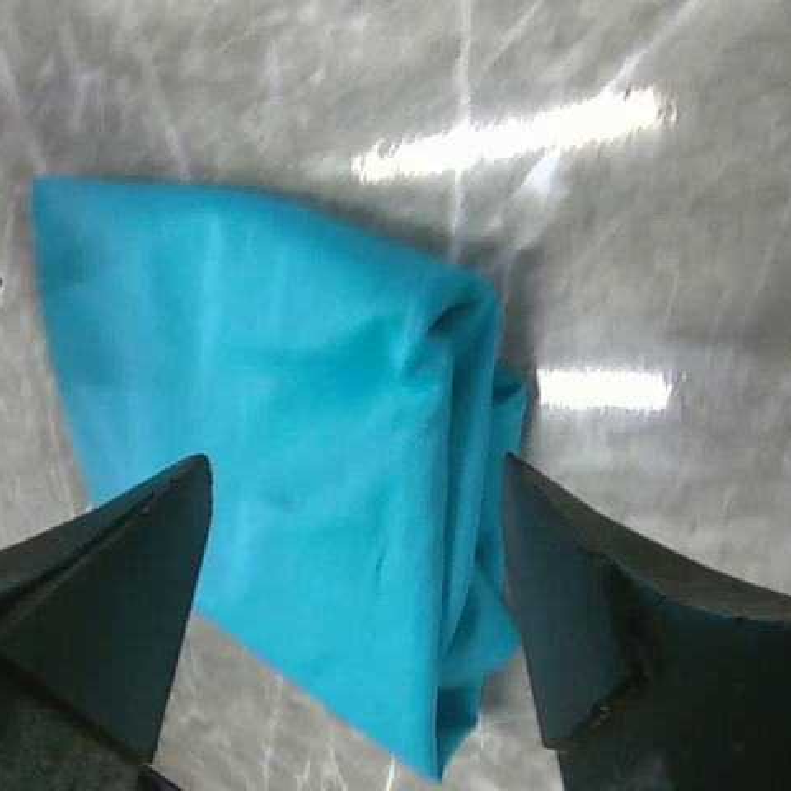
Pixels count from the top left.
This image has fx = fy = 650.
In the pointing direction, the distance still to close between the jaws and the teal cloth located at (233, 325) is 3.4 inches.
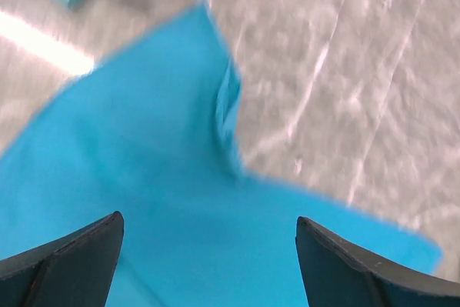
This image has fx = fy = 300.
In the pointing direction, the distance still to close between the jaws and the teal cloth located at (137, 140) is 4.5 inches.
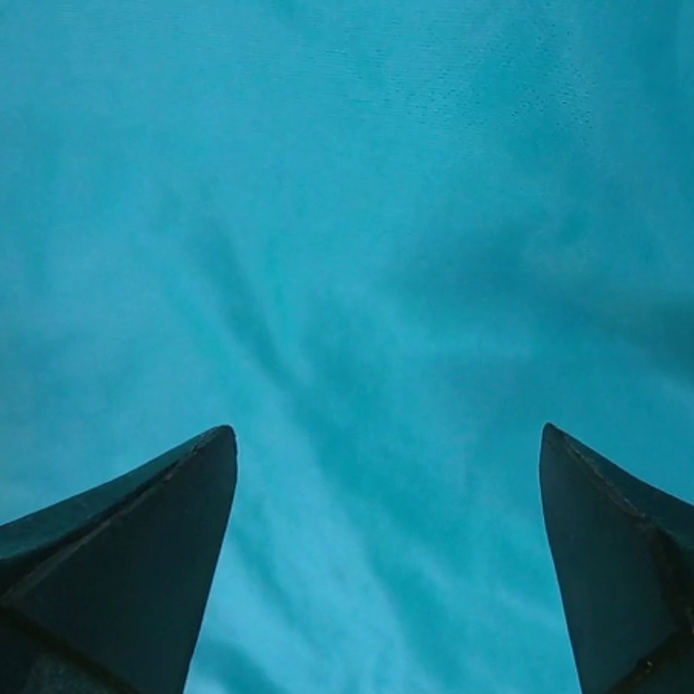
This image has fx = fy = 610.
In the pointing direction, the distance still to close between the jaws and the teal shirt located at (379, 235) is 3.3 inches.
